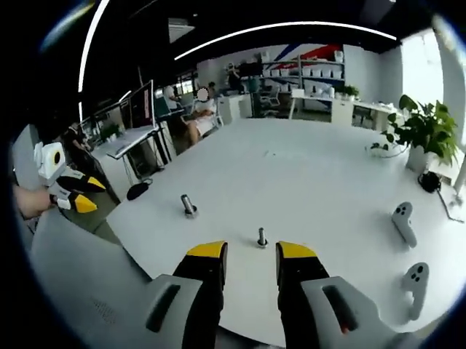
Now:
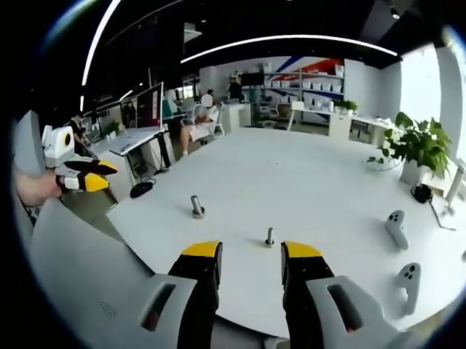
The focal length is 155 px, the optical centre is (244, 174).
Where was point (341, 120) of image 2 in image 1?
[343, 106]
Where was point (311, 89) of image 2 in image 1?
[311, 76]
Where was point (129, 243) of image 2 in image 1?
[126, 246]
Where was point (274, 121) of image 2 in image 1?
[275, 111]
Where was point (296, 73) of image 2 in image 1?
[295, 61]
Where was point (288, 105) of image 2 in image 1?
[289, 93]
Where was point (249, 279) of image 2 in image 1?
[240, 283]
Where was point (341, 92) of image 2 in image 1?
[341, 78]
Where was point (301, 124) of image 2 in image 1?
[303, 112]
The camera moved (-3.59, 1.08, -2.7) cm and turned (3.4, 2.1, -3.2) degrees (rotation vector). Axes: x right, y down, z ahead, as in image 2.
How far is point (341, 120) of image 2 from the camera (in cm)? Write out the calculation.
Same point in image 1: (343, 106)
Lens distortion: too large to triangulate
Estimated depth ≈ 231.2 cm
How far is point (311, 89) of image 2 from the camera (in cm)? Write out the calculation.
Same point in image 1: (311, 76)
Lens distortion: too large to triangulate
Estimated depth ≈ 418.8 cm
